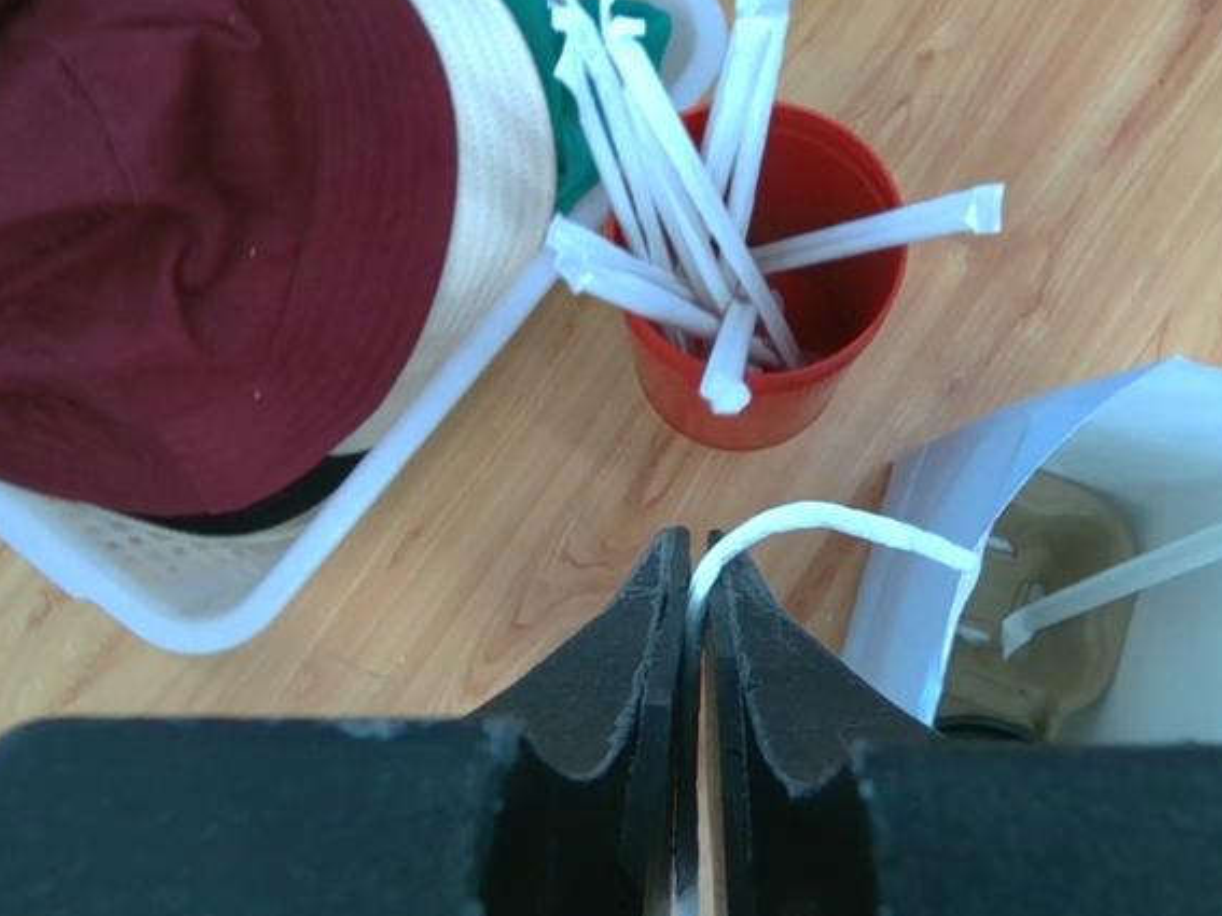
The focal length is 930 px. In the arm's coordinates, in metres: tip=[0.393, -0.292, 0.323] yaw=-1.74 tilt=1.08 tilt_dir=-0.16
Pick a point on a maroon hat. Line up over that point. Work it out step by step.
Maroon hat: pixel (117, 139)
Spot straight below the gripper: (716, 606)
Offset right in the image: about -0.160 m
Offset up in the image: about 0.117 m
Image right, in the arm's axes = (cos(yaw), sin(yaw)) = (cos(-1.74), sin(-1.74)) = (-0.168, -0.986)
Image up, in the arm's axes = (-sin(yaw), cos(yaw)) = (0.986, -0.168)
Move = offset right * image right + offset up * image up = -0.160 * (-0.168, -0.986) + 0.117 * (0.986, -0.168) = (0.142, 0.138) m
Target = tip + move = (0.393, -0.292) + (0.142, 0.138) = (0.535, -0.154) m
Length of the move = sqrt(0.142^2 + 0.138^2) = 0.198 m
Lined up already (within 0.02 m)? 0.198 >= 0.02, so no
